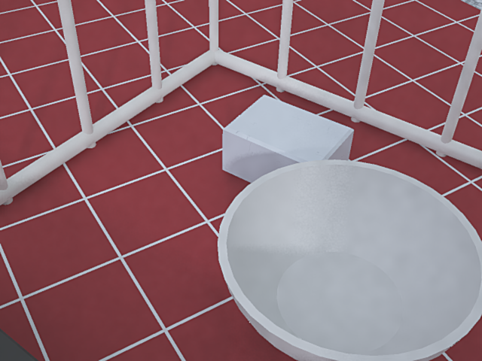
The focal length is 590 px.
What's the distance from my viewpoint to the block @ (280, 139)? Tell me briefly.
25.7 centimeters, roughly.
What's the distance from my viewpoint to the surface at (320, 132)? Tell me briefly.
26.2 centimeters, roughly.
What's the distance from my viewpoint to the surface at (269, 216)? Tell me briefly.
23.0 centimeters, roughly.
